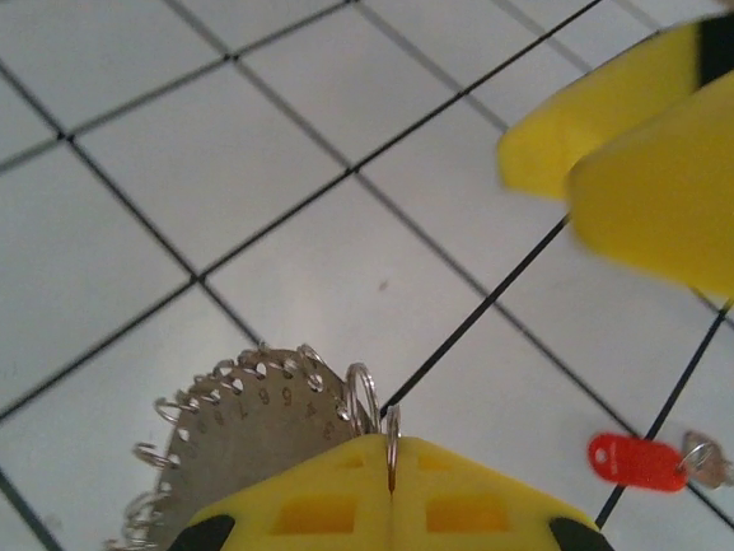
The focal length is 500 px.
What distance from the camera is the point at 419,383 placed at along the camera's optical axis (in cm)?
22.6

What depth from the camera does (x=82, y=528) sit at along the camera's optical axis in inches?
7.04

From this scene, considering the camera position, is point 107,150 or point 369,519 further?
point 107,150

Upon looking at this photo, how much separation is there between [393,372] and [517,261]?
0.308 feet

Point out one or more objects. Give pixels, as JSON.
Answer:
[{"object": "keyring", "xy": [249, 423]}]

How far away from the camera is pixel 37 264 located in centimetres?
21.8

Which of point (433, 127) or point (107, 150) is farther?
point (433, 127)

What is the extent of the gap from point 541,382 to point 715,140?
19.1 cm

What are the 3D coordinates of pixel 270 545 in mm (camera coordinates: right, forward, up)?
(-11, 59, -32)

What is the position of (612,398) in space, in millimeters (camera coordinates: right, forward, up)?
(120, 241, -60)

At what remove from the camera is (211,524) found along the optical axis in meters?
0.06

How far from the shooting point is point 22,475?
0.600ft

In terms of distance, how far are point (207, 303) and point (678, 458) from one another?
22.9 centimetres

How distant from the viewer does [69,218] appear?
0.23m

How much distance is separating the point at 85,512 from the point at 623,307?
0.26m

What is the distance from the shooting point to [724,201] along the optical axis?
0.06m

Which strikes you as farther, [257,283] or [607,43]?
[607,43]

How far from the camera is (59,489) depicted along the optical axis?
0.600ft
